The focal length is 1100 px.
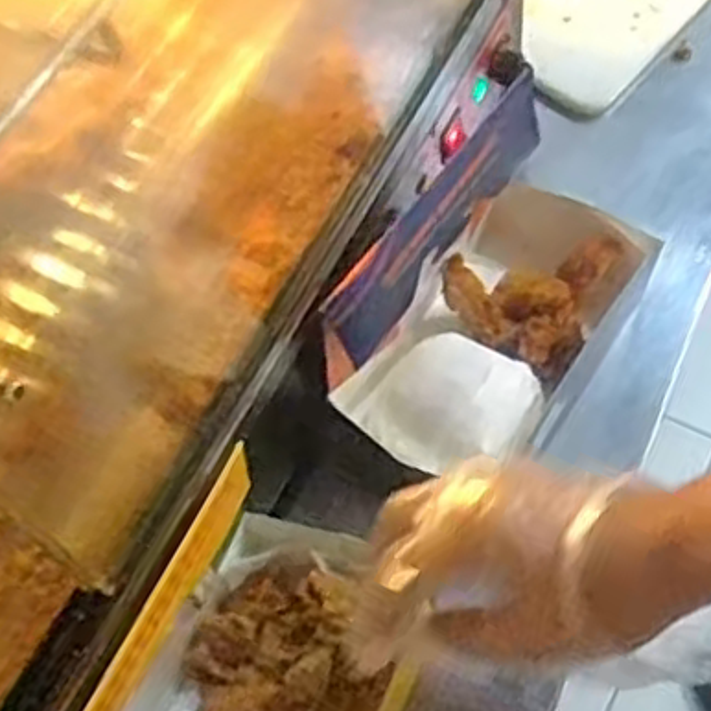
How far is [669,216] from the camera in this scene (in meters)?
0.706

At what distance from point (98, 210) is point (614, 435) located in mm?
314

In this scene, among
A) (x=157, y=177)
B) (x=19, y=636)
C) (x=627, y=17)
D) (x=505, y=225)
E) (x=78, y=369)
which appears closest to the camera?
(x=19, y=636)

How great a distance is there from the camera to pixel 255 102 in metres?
0.605

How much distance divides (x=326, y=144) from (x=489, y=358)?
0.151 metres

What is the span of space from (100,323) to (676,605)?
30.5 centimetres

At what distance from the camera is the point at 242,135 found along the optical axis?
0.600 metres

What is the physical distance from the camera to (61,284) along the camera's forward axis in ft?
1.874

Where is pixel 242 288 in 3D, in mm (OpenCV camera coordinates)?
(-56, -34, 559)

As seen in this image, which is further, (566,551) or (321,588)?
(321,588)

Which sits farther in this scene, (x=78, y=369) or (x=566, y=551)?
(x=78, y=369)

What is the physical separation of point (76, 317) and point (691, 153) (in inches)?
16.90

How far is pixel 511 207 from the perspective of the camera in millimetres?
665

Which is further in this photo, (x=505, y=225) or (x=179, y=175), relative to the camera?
(x=505, y=225)

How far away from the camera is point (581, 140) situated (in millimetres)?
729

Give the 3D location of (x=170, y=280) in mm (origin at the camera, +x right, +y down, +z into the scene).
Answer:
(-92, -38, 566)

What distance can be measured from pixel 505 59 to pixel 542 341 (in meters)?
0.190

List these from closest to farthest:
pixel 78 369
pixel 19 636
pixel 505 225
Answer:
pixel 19 636 → pixel 78 369 → pixel 505 225

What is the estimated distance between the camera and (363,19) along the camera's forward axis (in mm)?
683

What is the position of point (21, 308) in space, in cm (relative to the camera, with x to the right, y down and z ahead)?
(-16.3, -2.4, 56.5)

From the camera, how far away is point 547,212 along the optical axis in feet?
2.175

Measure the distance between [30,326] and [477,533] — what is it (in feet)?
0.836

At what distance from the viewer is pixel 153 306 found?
56.0 centimetres
